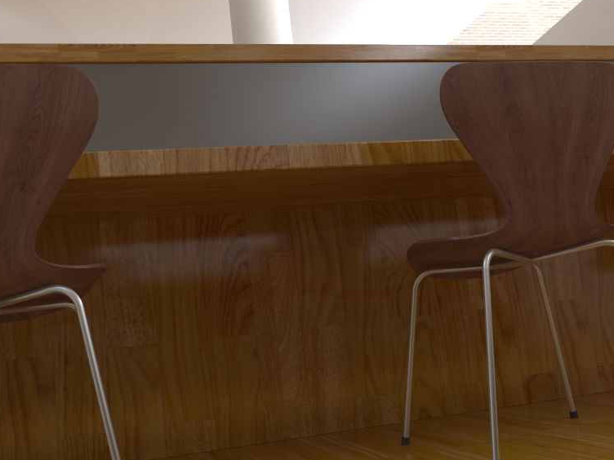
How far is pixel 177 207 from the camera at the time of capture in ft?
5.37

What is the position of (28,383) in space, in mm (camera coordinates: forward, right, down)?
(1606, -620, 342)

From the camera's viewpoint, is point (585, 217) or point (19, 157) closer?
point (19, 157)

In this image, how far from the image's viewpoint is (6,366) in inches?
63.0

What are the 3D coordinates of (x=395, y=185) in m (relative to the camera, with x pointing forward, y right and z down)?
(1.67, 0.20, -0.10)

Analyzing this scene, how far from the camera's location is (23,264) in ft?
3.46

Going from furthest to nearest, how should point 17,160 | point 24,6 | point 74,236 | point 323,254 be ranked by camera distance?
point 24,6 → point 323,254 → point 74,236 → point 17,160

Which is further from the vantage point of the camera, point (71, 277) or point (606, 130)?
point (606, 130)

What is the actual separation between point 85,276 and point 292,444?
752 mm

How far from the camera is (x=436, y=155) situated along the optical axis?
4.82 ft

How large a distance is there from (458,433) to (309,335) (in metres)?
0.43

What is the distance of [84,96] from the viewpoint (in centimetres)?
109

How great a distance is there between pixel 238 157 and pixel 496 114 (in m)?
0.47

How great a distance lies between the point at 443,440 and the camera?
1.51 meters

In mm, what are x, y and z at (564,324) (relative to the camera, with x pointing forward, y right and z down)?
(2005, 704, 257)

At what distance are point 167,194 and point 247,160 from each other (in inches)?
8.8

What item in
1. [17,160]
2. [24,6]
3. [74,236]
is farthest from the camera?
[24,6]

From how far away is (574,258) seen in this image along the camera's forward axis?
6.72ft

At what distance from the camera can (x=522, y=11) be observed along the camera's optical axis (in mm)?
5214

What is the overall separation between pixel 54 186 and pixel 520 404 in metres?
1.38

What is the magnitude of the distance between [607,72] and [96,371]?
3.42 ft

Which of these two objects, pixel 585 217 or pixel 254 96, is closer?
pixel 585 217

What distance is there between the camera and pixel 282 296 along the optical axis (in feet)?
5.90
